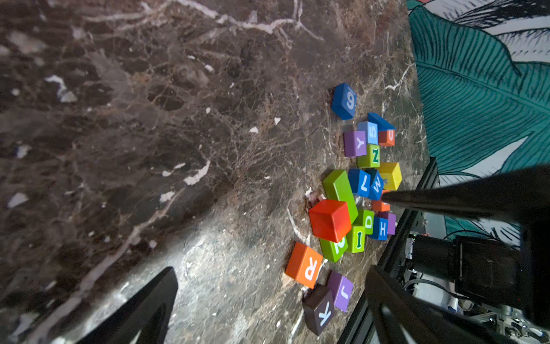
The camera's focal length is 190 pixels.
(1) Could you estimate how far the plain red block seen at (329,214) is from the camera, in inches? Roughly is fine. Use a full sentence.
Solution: The camera sees the plain red block seen at (329,214) at a depth of 7 in.
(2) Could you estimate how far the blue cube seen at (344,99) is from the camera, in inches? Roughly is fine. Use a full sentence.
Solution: The camera sees the blue cube seen at (344,99) at a depth of 9 in.
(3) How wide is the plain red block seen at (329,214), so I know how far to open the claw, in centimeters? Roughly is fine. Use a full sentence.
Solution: Side to side, the width of the plain red block seen at (329,214) is about 4 cm.
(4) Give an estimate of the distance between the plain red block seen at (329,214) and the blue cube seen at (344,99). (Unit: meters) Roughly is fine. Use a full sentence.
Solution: As the crow flies, the plain red block seen at (329,214) to the blue cube seen at (344,99) is 0.13 m.
